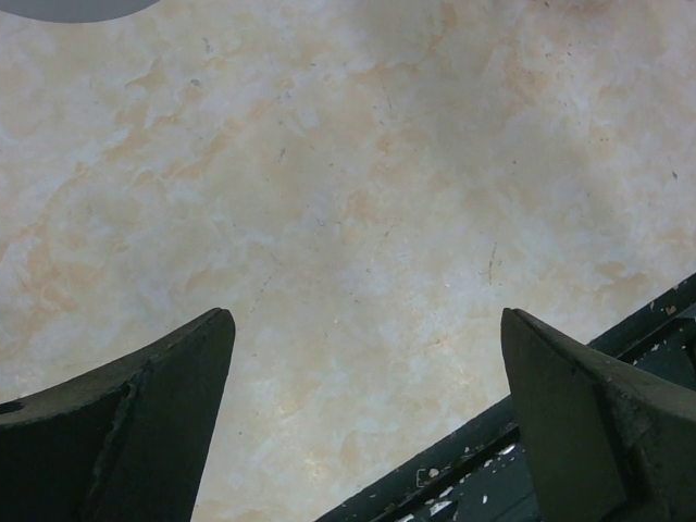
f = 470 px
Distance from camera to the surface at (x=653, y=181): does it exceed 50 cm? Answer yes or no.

no

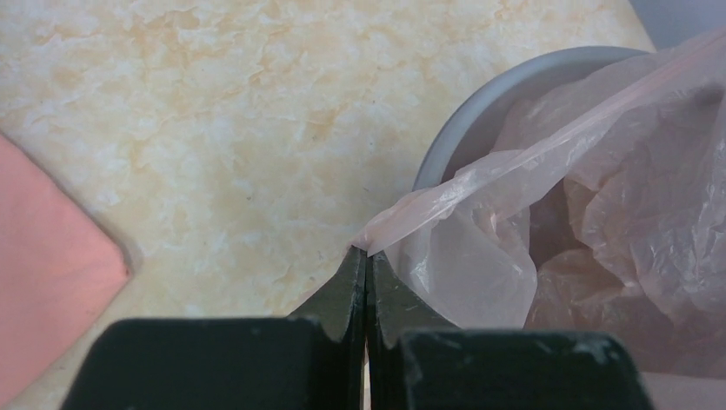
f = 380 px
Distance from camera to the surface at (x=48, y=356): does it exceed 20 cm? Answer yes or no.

yes

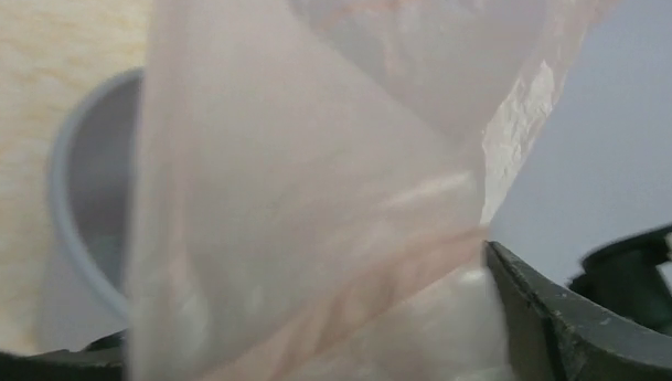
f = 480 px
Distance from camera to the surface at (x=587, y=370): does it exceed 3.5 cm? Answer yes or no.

yes

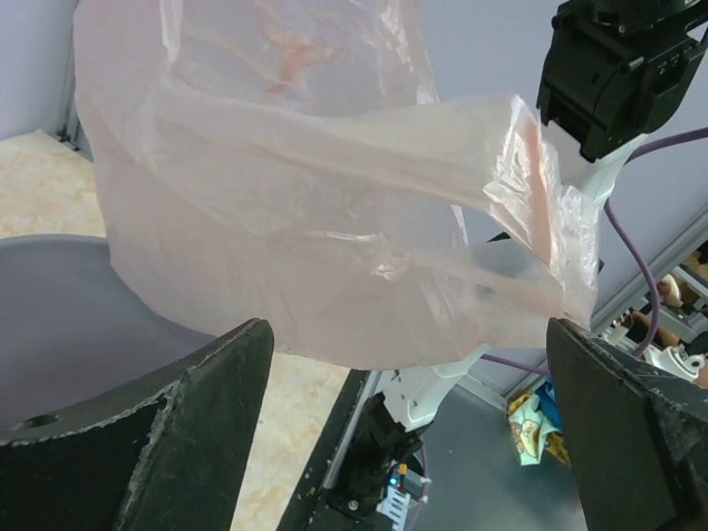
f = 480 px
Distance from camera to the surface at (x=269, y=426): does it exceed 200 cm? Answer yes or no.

no

